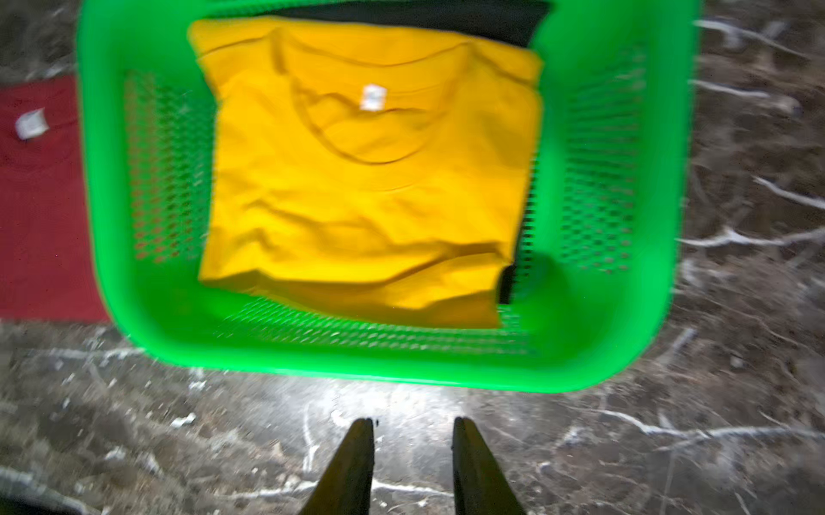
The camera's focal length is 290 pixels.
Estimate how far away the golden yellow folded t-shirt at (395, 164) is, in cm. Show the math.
Real span ≈ 24.4 cm
Edges: (213, 164), (532, 164)
Span in the image = 532 − 213 = 319 px
Distance = focal length × real span ÷ span in the image = 290 × 24.4 ÷ 319 = 22.2 cm
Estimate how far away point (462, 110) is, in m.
0.21
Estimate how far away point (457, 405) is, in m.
0.28
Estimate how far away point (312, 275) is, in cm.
22.7
